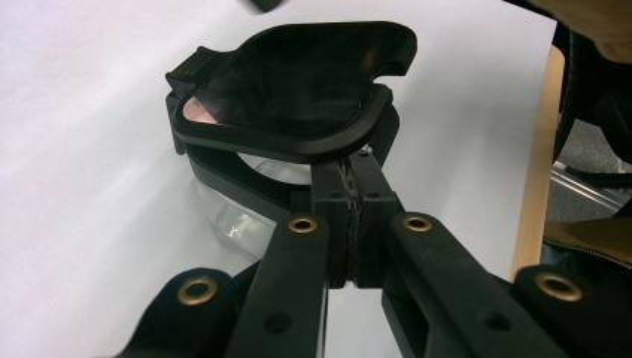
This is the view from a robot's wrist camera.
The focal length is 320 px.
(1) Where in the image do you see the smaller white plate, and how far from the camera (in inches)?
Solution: no smaller white plate in this image
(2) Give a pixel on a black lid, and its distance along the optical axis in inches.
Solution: x=298, y=82, 5.0 in
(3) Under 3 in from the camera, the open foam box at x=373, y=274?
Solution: not in this picture
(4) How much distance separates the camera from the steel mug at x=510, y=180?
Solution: not in this picture
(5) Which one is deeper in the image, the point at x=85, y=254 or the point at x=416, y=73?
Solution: the point at x=416, y=73
